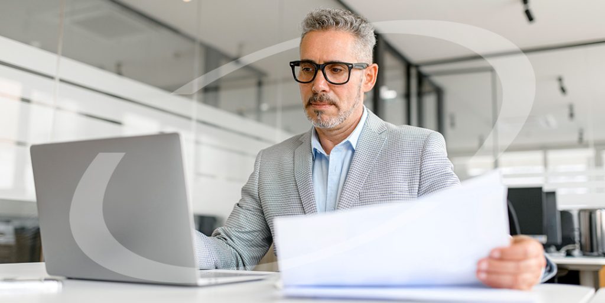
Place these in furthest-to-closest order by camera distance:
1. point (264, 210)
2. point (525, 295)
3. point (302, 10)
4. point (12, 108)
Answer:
point (302, 10) > point (12, 108) > point (264, 210) > point (525, 295)

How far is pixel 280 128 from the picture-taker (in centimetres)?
462

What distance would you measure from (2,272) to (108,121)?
74.8 inches

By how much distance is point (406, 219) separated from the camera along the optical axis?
2.28 ft

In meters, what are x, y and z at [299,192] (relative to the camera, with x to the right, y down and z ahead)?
(-0.01, 0.12, 1.64)

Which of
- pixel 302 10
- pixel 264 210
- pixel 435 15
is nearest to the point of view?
pixel 264 210

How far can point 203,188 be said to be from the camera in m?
3.57

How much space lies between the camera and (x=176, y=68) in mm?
3449

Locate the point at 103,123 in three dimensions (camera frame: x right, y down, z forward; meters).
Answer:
(-1.06, -0.15, 2.97)

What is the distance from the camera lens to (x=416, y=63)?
288 inches

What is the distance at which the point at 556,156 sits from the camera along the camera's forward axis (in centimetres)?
612

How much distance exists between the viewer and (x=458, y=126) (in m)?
6.86

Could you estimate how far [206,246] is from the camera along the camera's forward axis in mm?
1365

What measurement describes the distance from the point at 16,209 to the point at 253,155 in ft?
6.14

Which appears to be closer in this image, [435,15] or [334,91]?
[334,91]

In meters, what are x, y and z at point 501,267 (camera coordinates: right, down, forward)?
(0.26, 0.15, 0.72)

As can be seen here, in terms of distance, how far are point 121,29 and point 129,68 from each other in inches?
8.8

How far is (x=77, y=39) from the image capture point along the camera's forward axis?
291 cm

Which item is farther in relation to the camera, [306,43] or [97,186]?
[306,43]

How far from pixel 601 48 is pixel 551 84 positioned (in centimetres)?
62

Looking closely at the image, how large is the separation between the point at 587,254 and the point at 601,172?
2.54 meters

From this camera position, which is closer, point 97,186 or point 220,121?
point 97,186

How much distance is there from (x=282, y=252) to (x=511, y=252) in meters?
0.30
